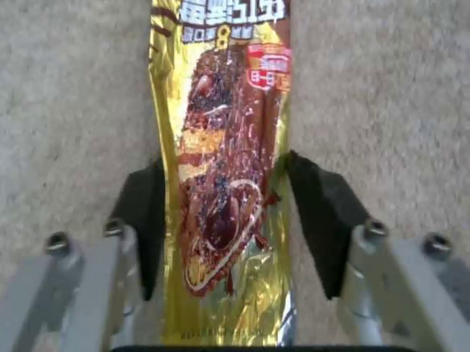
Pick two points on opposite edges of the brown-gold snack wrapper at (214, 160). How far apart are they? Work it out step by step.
True size ≈ 5.7 cm
Edges: (164, 161), (288, 160)
Size in the image = sqrt((288 - 164)^2 + (161 - 160)^2) = 124 px
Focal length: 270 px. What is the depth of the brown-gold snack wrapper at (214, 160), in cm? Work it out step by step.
Distance from the camera = focal length * true size / size in the image = 270 * 5.7 / 124 = 12.4 cm
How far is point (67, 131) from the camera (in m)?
0.123
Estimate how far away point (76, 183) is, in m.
0.121
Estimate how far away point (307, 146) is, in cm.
13.5
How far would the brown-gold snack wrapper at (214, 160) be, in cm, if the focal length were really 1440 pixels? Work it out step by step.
Distance from the camera = focal length * true size / size in the image = 1440 * 5.7 / 124 = 66.2 cm
